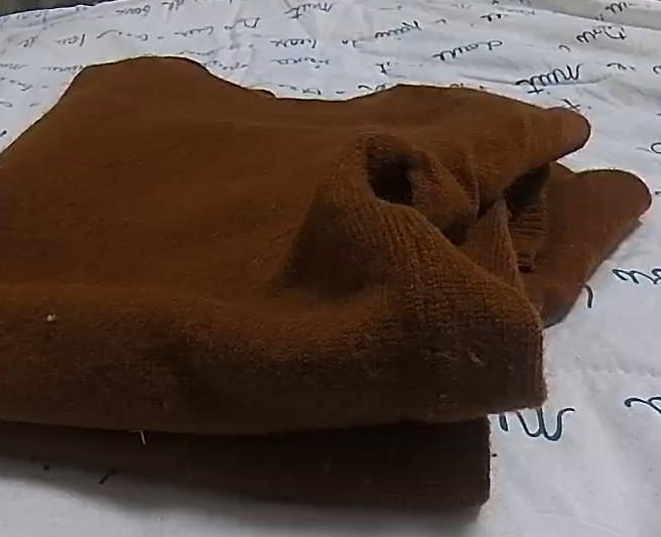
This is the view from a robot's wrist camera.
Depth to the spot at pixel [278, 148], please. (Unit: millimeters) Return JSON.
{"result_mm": 246}

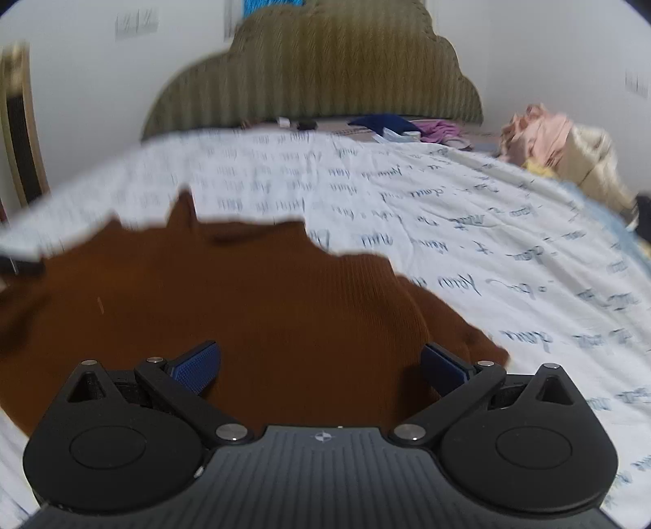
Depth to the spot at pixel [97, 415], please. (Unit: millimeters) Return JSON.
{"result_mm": 50}

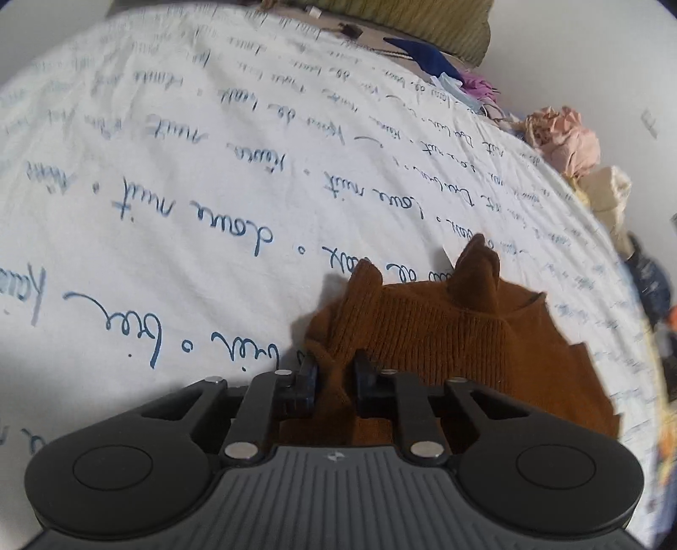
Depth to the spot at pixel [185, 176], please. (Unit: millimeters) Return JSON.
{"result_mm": 162}

